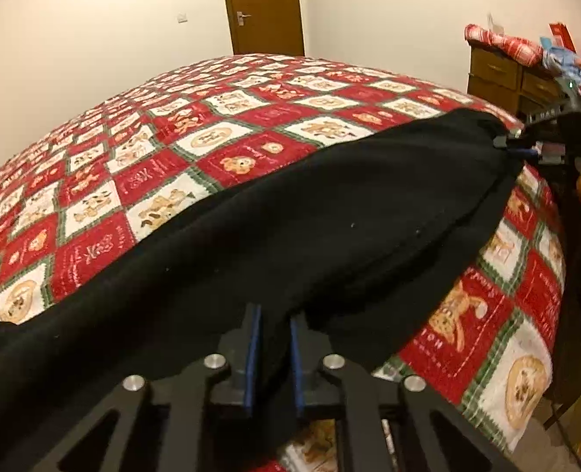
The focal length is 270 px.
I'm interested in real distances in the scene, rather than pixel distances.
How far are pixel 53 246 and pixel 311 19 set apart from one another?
10.242 ft

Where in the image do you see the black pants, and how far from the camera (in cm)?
[282,229], 15.0 cm

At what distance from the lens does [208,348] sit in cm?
11.4

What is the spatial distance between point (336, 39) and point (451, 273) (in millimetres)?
2844

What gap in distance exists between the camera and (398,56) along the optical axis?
5.779 feet

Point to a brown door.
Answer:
[260, 0]

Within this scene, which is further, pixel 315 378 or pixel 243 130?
pixel 243 130

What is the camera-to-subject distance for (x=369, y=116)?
0.321m

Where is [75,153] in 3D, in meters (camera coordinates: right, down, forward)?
(-0.442, -0.177, 0.397)

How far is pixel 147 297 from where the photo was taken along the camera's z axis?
11.8 centimetres

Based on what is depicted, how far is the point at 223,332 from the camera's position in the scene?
0.389 ft

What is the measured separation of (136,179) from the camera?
261 millimetres

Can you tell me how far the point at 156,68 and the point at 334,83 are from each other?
6.601 feet

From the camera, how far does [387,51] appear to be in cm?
180.8

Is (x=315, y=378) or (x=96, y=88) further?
(x=96, y=88)

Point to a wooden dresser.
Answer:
(498, 78)

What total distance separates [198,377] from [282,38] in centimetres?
304.6

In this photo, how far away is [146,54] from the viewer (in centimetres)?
154.9

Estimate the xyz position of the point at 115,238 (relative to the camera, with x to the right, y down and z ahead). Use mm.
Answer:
(-146, 1, 188)

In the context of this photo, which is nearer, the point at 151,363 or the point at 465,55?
the point at 151,363

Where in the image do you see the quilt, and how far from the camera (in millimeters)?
(239, 121), 330 millimeters
